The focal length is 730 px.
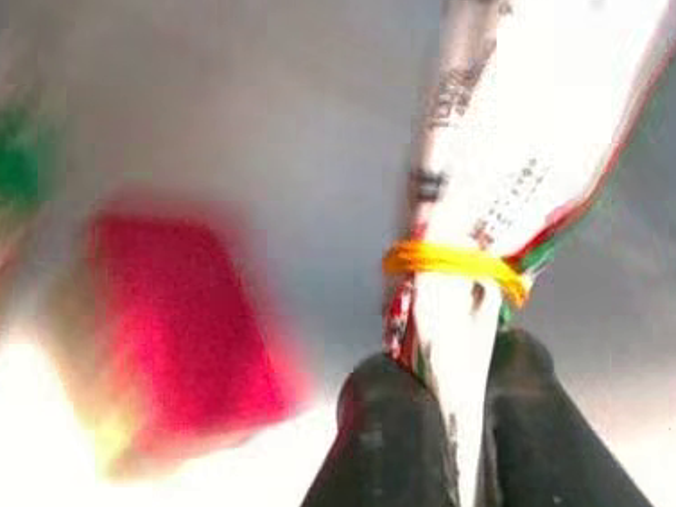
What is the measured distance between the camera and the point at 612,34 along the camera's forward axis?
0.310 feet

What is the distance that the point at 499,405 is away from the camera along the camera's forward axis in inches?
2.84

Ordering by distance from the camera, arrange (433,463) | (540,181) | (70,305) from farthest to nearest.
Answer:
(70,305) → (540,181) → (433,463)

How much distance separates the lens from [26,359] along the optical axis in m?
0.27

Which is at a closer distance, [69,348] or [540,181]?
[540,181]

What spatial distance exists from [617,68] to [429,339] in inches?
1.74

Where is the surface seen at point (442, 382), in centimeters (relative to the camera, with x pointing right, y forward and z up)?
(1.1, 7.7, -1.4)

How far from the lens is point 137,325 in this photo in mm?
242

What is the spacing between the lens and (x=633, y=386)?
0.29 m

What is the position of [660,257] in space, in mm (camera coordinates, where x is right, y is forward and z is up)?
(132, 291, -2)

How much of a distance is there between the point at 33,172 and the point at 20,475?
11.5cm

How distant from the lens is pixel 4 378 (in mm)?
265

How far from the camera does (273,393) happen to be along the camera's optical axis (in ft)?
0.86

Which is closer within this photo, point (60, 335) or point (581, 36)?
point (581, 36)

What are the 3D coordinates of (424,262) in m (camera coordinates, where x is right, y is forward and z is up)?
(0.010, 0.085, -0.001)

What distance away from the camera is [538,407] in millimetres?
71

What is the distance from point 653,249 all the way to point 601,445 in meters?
0.25

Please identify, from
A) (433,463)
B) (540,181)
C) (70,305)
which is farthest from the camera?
(70,305)

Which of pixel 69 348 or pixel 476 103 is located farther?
pixel 69 348

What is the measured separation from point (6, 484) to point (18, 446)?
0.044 feet

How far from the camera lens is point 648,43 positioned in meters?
0.10

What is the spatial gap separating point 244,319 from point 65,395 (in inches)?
2.84

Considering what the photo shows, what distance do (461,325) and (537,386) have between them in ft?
0.04
